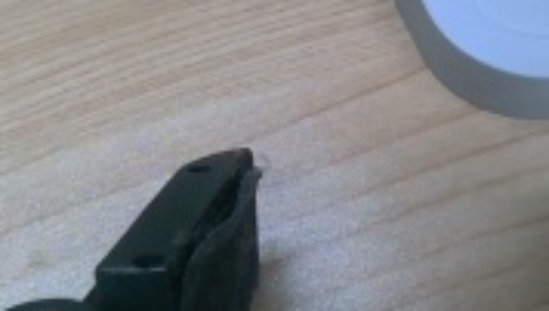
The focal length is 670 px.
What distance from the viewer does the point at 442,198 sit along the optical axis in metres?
0.113

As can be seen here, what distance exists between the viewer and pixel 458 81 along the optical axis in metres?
0.121

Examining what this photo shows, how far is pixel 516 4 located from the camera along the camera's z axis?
12.3 centimetres

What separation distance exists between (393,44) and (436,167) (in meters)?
0.029

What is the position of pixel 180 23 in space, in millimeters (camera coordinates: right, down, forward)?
(-18, -27, 140)

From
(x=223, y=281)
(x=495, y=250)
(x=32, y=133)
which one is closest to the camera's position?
(x=223, y=281)

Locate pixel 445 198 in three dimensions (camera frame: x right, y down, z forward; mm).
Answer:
(30, 7, 113)

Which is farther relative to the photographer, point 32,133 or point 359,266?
point 32,133

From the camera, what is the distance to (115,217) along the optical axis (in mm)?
118

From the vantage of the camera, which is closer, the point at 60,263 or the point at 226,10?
the point at 60,263

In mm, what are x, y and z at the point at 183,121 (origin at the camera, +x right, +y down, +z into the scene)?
(-16, -6, 127)

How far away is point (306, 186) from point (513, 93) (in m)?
0.040

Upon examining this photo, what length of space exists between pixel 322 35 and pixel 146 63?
0.035 metres

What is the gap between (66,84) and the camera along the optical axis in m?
0.134

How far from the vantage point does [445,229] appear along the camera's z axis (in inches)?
4.32

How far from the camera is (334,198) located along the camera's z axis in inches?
4.54

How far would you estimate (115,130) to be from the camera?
0.128 metres

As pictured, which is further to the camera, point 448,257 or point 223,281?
point 448,257

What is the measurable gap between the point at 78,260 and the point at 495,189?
7.1 centimetres

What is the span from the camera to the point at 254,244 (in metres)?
0.106

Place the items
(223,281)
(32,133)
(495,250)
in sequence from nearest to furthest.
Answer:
(223,281) → (495,250) → (32,133)

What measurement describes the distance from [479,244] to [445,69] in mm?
34
